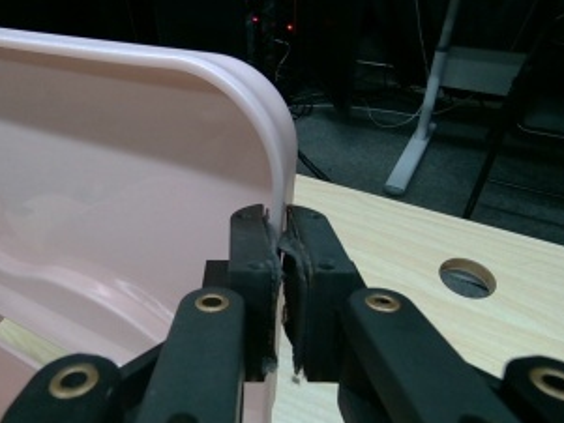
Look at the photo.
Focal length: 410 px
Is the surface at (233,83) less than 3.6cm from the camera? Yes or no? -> no
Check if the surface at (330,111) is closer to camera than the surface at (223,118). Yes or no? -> no
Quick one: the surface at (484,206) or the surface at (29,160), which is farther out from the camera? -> surface at (484,206)
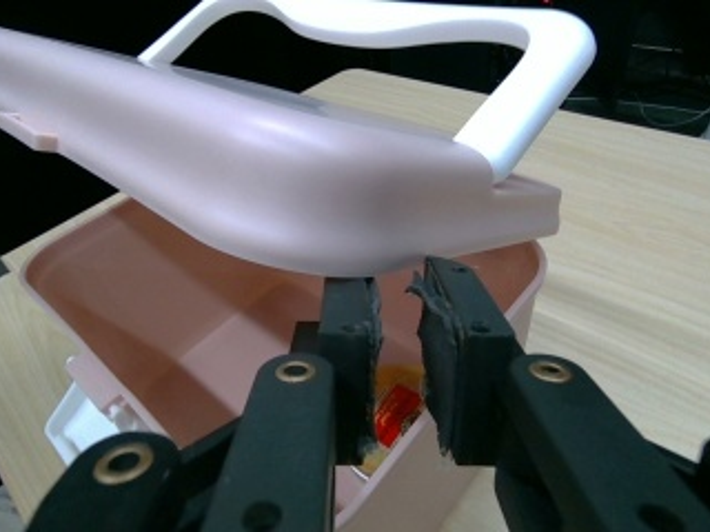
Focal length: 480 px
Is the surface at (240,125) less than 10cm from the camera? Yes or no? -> yes
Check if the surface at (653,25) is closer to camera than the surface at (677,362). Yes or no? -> no
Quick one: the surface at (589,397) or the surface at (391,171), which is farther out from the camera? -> surface at (391,171)
